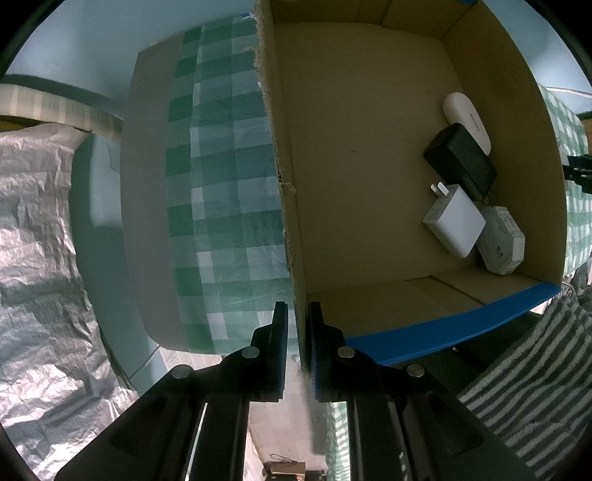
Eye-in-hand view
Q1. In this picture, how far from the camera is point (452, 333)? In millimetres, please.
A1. approx. 99 millimetres

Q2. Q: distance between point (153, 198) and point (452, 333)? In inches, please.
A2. approx. 10.5 inches

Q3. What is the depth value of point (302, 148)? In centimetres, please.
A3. approx. 17.7 centimetres

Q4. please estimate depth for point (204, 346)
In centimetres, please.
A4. approx. 21.7 centimetres

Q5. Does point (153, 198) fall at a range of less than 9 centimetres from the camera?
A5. no

